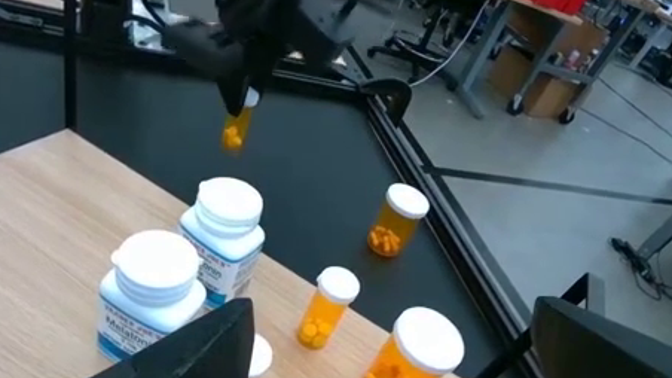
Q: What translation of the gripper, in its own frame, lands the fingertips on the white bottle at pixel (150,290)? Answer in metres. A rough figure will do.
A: The gripper should go 0.11 metres left, 0.05 metres down and 0.11 metres forward.
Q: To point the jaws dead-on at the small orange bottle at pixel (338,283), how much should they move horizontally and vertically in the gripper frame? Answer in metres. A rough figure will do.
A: Go 0.02 metres left and 0.08 metres down.
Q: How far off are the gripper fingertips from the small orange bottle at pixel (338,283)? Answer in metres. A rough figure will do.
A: Around 0.20 metres, I'd say.
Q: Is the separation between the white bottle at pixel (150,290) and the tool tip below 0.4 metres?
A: yes
